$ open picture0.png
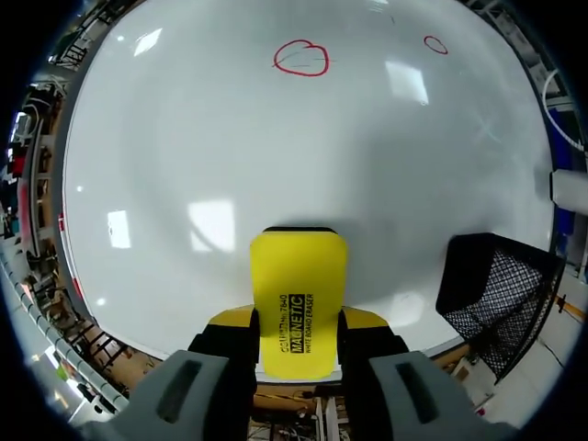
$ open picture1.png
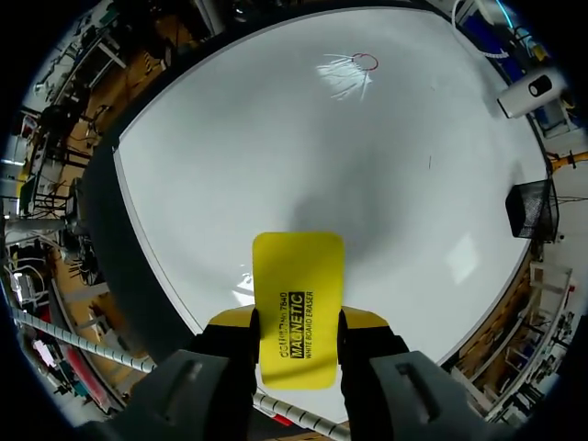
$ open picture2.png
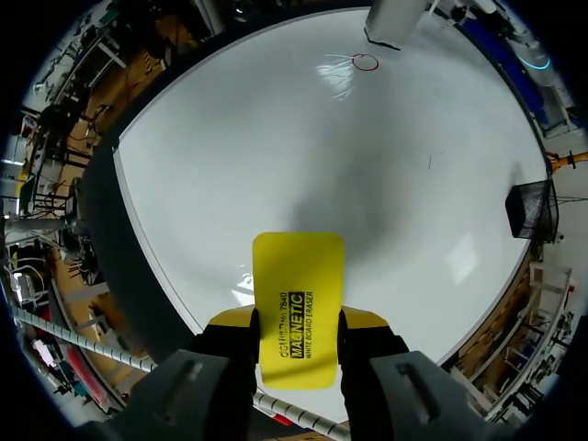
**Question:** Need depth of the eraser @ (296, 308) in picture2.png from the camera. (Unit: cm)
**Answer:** Approximately 9.1 centimeters.

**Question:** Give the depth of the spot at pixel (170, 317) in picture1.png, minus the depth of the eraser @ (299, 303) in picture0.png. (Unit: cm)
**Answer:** 9.5 centimeters.

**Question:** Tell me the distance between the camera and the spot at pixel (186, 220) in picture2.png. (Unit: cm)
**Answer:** Approximately 18.5 centimeters.

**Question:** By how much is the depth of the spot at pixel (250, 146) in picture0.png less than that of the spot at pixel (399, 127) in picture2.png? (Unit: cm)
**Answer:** 6.8 centimeters.

